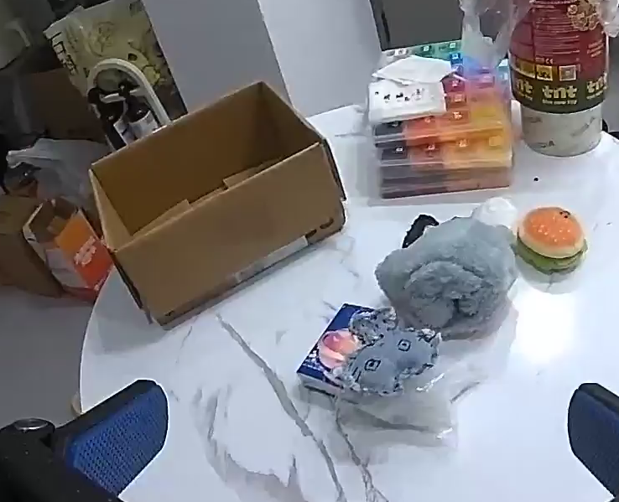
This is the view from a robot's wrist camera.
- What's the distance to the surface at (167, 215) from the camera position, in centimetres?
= 65.8
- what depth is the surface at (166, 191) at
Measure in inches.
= 25.6
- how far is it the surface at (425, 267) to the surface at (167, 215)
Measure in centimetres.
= 33.4
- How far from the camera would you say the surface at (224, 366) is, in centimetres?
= 50.6
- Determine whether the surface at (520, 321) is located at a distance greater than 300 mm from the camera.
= yes
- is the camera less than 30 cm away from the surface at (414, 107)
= no
